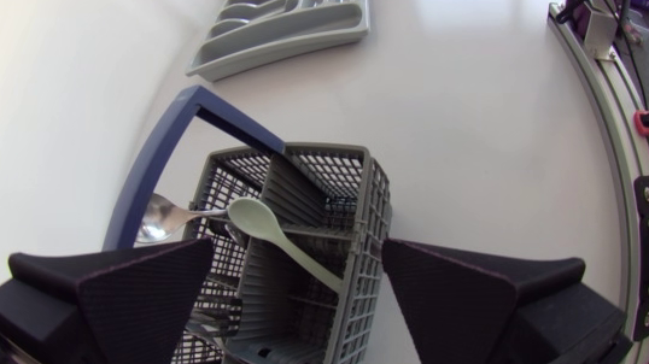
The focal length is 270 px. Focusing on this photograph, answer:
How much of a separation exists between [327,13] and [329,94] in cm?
16.7

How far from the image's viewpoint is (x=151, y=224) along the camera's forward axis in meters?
0.177

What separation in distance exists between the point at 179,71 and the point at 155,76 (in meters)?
0.091

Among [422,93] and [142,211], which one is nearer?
[142,211]

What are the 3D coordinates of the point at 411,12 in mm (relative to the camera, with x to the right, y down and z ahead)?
(148, -270, 365)

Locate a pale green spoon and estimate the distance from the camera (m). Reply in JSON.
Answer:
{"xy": [272, 238], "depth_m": 0.180}

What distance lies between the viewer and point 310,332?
0.757ft

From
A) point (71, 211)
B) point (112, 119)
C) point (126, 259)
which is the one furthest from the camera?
point (112, 119)

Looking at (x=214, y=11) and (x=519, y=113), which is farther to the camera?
(x=214, y=11)

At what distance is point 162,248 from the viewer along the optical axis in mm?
70

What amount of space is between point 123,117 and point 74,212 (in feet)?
0.892

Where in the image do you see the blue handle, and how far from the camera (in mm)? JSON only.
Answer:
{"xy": [165, 129], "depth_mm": 110}

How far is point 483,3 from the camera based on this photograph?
319 mm

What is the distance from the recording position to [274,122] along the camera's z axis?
1.255 feet

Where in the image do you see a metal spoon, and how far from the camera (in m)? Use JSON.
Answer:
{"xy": [163, 218], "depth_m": 0.186}

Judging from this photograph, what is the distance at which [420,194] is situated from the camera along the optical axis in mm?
267

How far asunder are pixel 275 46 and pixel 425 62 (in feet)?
0.744

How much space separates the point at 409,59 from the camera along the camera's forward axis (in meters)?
0.333

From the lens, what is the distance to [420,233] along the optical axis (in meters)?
0.253

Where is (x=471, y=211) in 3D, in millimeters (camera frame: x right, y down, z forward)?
(144, 29, 240)

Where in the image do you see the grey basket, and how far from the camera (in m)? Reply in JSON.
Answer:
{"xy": [346, 218], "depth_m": 0.276}
